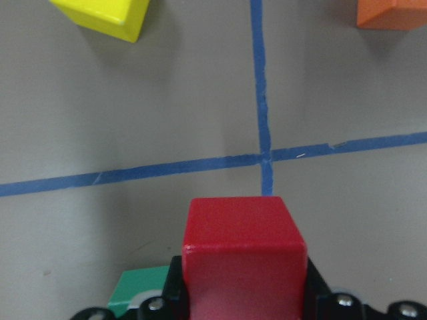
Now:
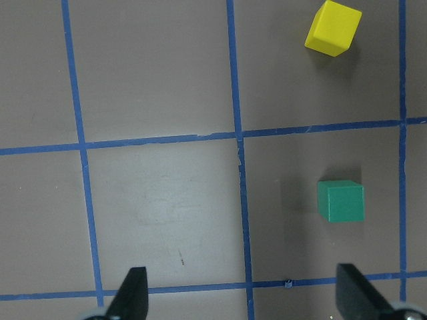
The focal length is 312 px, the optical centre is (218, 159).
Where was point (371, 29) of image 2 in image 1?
out of view
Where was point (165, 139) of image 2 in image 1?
out of view
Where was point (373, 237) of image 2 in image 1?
out of view
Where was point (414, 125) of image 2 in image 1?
[286, 162]
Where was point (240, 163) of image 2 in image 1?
out of view
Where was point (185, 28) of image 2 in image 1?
out of view
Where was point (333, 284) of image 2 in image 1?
out of view
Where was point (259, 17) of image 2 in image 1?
out of view
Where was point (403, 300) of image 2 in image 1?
out of view
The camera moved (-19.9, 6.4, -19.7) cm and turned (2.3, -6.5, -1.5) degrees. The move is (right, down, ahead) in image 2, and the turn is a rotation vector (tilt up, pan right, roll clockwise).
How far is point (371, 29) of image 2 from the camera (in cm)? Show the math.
Same point in image 1: out of view, so can't triangulate
Depth ≈ 43.4 cm
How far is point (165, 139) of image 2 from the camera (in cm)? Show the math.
Same point in image 1: out of view, so can't triangulate
Depth ≈ 47.0 cm
